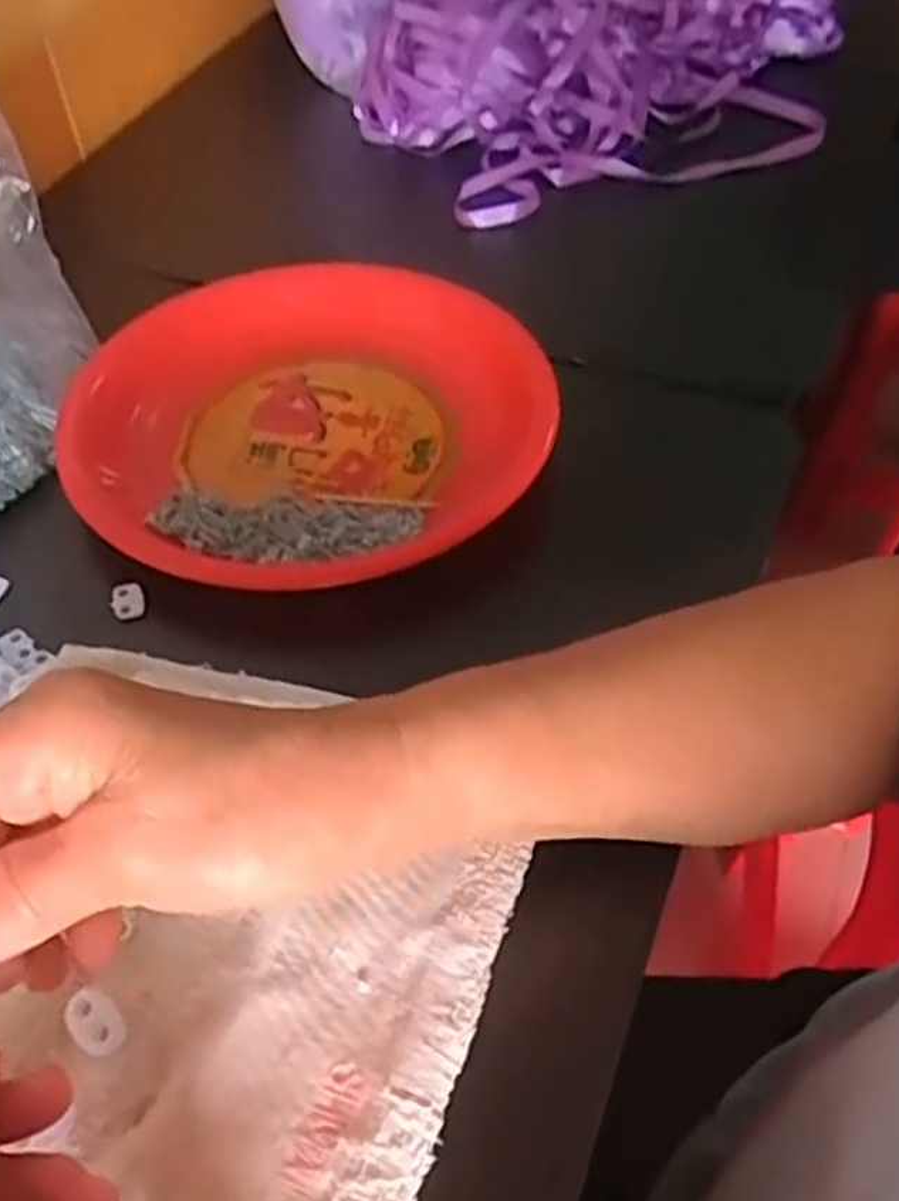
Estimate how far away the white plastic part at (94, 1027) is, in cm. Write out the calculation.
Edges: (94, 988), (95, 1058)
Physical size ≈ 2.2 cm
Apparent size = √((95 - 94)² + (1058 - 988)²) = 70 px
Focal length ≈ 1020 px
Distance = focal length · physical size / apparent size = 1020 · 2.2 / 70 = 32.1 cm
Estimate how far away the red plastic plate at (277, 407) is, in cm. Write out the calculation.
Edges: (55, 467), (558, 385)
Physical size ≈ 23.8 cm
Apparent size = √((558 - 55)² + (467 - 385)²) = 510 px
Distance = focal length · physical size / apparent size = 1020 · 23.8 / 510 = 47.6 cm
